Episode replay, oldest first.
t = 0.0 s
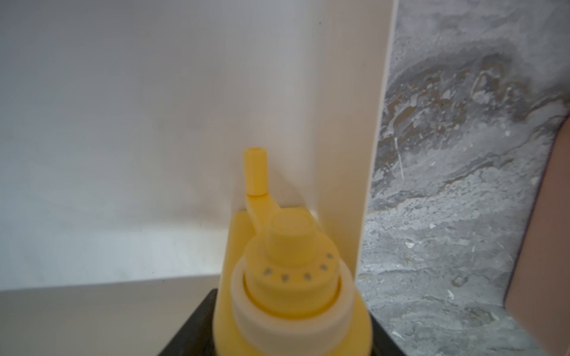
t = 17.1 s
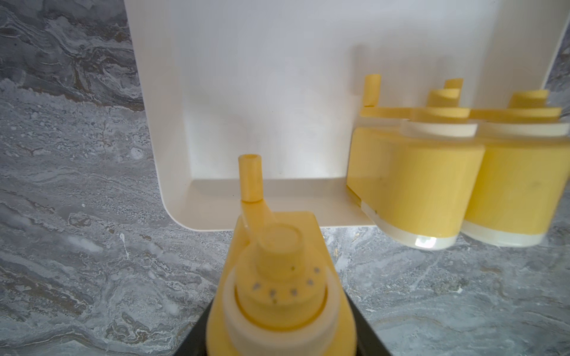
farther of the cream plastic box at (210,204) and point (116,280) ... point (116,280)
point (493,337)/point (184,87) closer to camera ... point (184,87)
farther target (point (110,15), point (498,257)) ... point (498,257)
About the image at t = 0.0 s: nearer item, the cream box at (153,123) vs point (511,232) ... cream box at (153,123)
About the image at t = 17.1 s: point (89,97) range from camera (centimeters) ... 16
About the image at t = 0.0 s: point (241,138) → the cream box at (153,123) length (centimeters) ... 4
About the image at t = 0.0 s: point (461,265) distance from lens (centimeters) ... 16
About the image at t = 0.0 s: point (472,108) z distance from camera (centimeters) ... 12
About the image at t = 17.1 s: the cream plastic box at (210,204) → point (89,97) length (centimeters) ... 13
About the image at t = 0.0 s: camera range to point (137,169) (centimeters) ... 10
